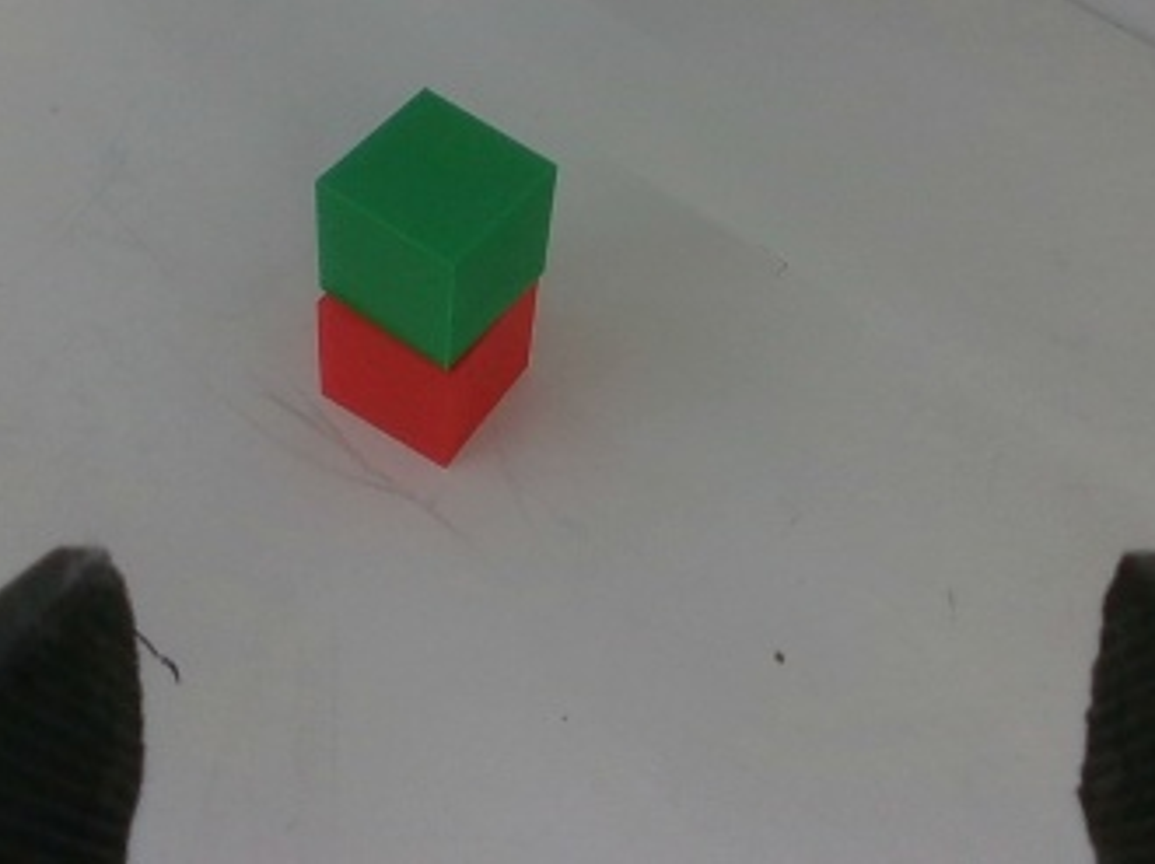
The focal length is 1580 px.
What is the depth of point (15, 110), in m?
0.604
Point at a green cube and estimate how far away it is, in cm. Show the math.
Position in the image: (435, 204)
Opposite edges: (370, 316), (495, 130)
Size in pixels = sqrt((495 - 370)**2 + (316 - 130)**2) = 224 px
True size ~ 6.8 cm
Depth = focal length * true size / size in pixels = 1580 * 6.8 / 224 = 48.0 cm
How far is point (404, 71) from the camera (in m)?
0.635
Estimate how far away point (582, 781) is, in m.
0.461
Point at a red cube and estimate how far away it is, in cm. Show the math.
Position in the image: (425, 404)
Opposite edges: (324, 384), (520, 374)
Size in pixels = sqrt((520 - 324)**2 + (384 - 374)**2) = 196 px
True size ~ 6.5 cm
Depth = focal length * true size / size in pixels = 1580 * 6.5 / 196 = 52.4 cm
